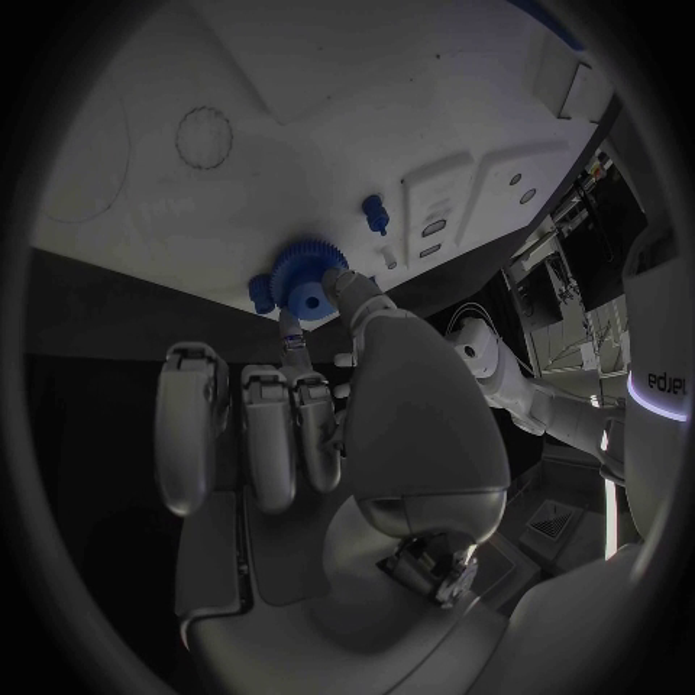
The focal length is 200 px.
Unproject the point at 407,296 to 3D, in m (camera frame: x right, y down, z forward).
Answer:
(0.115, -0.070, 0.330)

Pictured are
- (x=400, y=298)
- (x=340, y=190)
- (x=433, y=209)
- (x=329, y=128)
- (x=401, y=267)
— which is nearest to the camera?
(x=329, y=128)

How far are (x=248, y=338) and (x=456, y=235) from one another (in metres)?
0.27

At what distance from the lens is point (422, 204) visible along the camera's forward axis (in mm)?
118

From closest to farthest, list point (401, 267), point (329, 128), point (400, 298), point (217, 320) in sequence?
1. point (329, 128)
2. point (217, 320)
3. point (401, 267)
4. point (400, 298)

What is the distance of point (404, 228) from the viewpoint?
0.15 meters

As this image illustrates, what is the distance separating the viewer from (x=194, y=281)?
0.364 ft

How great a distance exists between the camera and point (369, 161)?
0.284 feet

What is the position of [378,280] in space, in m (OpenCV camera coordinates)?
(0.043, -0.063, 0.228)

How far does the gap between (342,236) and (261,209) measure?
0.214 feet

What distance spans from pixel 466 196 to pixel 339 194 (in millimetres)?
111

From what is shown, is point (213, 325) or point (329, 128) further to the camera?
point (213, 325)

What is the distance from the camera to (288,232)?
114 mm

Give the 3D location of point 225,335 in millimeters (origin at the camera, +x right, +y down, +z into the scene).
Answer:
(-140, -10, 206)

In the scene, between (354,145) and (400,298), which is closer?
(354,145)

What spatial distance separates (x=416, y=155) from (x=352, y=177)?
0.132 feet

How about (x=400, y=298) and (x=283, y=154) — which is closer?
(x=283, y=154)

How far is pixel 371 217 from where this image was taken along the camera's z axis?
11.2cm

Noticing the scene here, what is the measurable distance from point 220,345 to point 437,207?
10.51 inches

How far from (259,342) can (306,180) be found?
22.2 centimetres

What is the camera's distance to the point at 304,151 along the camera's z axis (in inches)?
2.81

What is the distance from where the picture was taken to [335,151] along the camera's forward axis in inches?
3.00

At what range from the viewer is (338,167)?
0.279 feet
